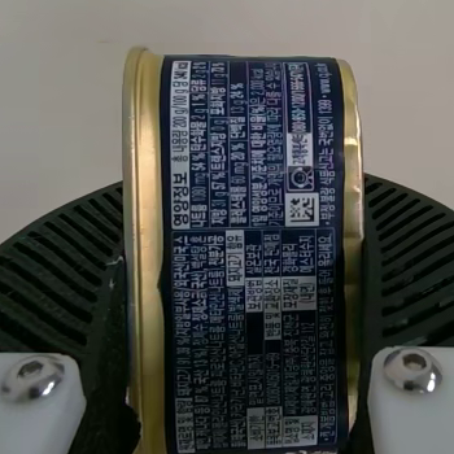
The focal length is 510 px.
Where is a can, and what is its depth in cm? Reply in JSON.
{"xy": [243, 156], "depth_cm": 10.2}
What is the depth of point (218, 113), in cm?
10.3
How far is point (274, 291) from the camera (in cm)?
10.3
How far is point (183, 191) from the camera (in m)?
0.101
